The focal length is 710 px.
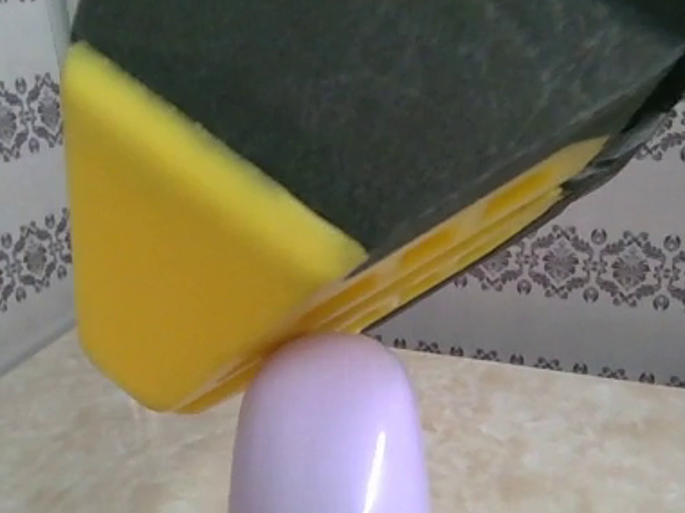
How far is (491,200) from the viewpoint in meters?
0.07

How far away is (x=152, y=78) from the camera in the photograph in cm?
6.6

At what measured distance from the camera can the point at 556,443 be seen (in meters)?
0.51

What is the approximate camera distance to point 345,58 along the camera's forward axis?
0.06 meters

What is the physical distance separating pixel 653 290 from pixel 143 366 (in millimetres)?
617

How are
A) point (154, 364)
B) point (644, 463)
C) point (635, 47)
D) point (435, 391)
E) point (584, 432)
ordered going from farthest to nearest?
point (435, 391), point (584, 432), point (644, 463), point (154, 364), point (635, 47)

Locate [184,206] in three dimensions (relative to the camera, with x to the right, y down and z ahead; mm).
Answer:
(-14, -5, 66)

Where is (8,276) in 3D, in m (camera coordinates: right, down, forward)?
(-0.320, 0.019, 0.674)

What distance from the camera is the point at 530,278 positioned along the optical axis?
65.9 cm

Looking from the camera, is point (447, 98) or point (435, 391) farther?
point (435, 391)

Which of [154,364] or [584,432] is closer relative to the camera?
[154,364]

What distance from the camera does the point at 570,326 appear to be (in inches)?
26.00

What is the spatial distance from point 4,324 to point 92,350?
657 mm

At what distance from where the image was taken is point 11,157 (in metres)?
0.67

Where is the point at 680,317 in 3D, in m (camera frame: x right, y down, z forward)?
(0.297, 0.054, 0.621)

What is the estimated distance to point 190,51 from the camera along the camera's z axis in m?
0.07

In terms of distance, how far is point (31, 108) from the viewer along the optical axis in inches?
27.10

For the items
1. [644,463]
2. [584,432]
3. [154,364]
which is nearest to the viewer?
[154,364]

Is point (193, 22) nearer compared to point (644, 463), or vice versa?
point (193, 22)

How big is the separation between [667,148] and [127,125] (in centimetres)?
59.1

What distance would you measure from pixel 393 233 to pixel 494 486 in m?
0.45
